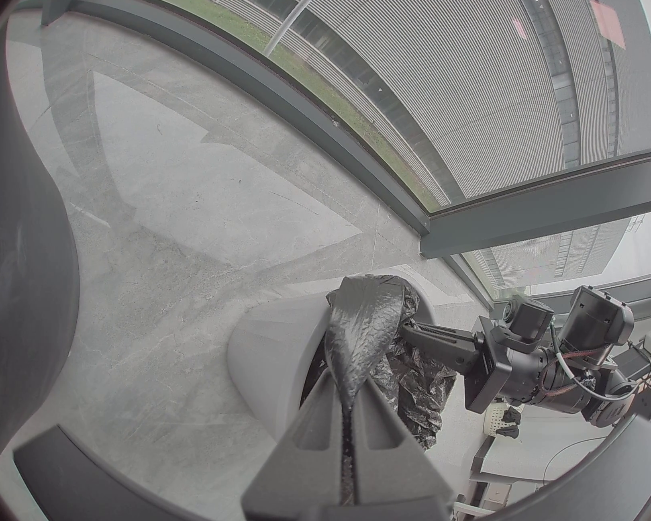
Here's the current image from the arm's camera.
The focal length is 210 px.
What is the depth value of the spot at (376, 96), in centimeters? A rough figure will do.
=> The camera is 41cm from the spot at (376, 96).
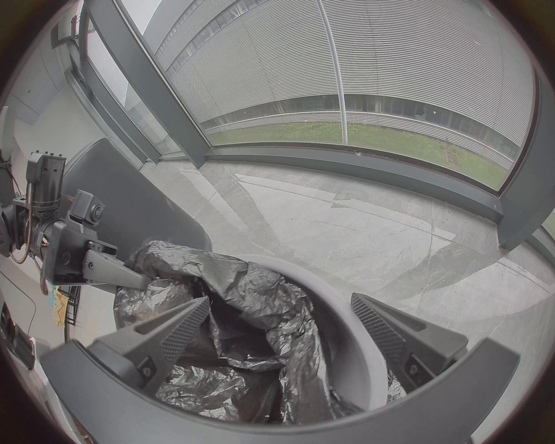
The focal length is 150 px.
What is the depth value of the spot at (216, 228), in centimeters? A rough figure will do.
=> The camera is 52cm from the spot at (216, 228).
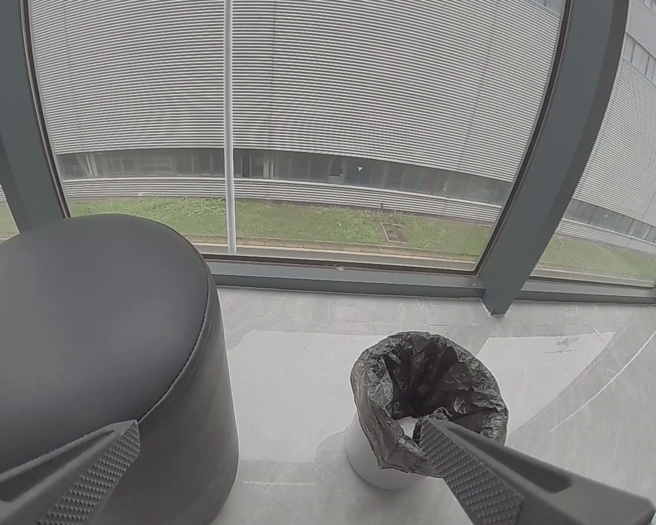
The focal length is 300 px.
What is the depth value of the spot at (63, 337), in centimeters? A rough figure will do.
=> The camera is 15cm from the spot at (63, 337).
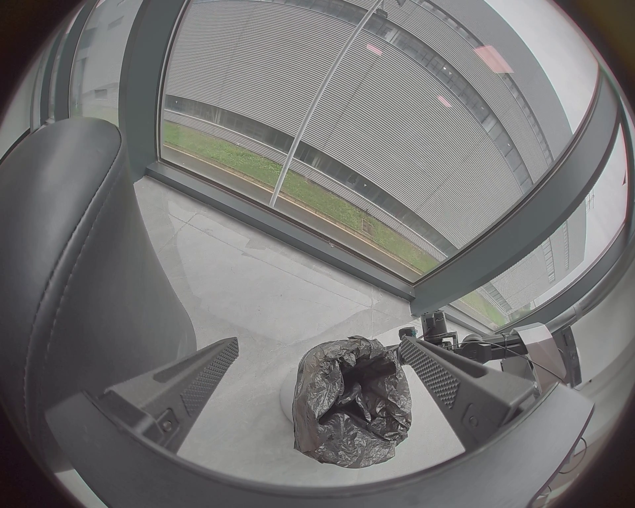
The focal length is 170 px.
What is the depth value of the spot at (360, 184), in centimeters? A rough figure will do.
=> The camera is 54cm from the spot at (360, 184).
